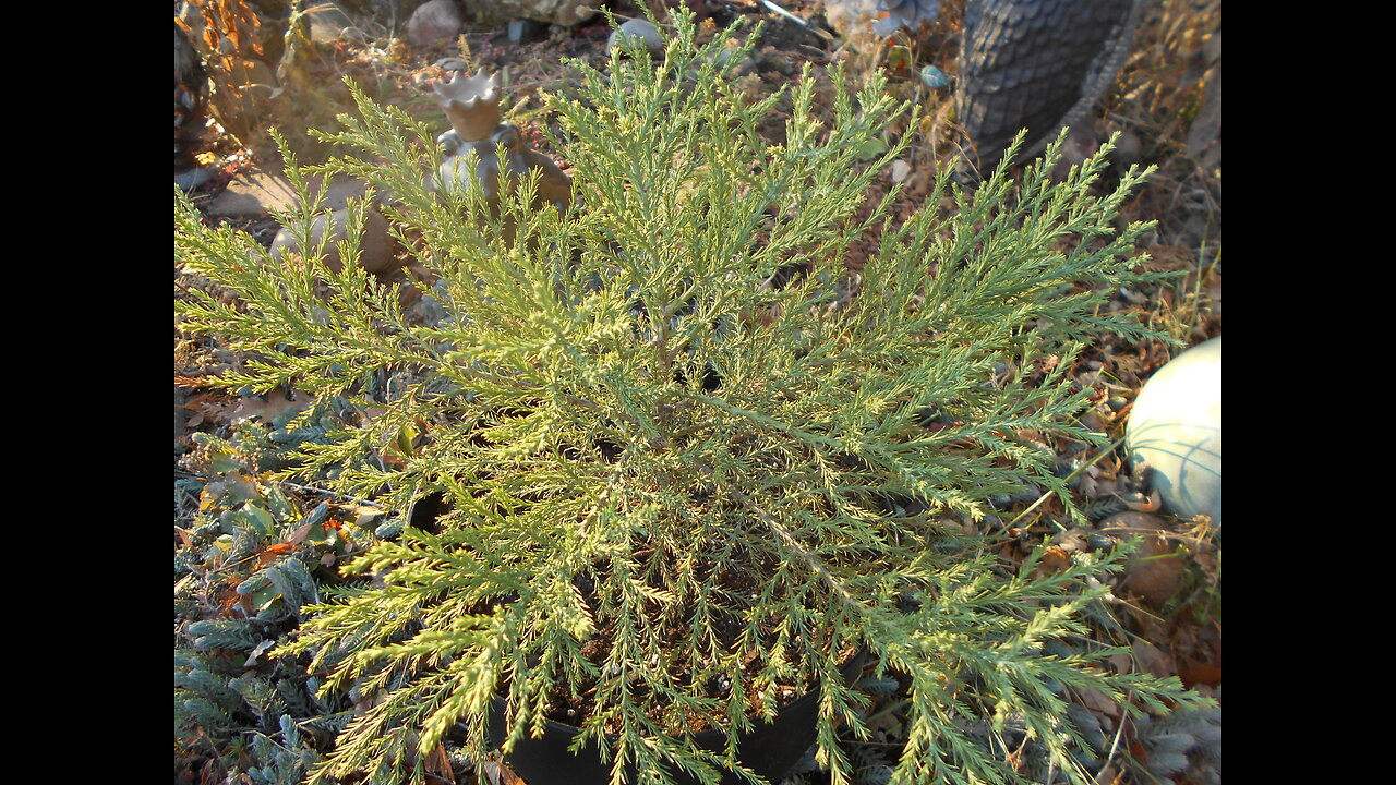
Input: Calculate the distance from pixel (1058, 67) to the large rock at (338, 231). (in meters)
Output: 0.915
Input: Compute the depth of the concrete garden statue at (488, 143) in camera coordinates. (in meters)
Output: 1.101
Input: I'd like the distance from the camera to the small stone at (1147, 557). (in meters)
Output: 0.879
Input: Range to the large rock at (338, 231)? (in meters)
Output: 1.091
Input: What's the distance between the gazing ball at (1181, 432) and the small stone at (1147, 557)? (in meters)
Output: 0.141
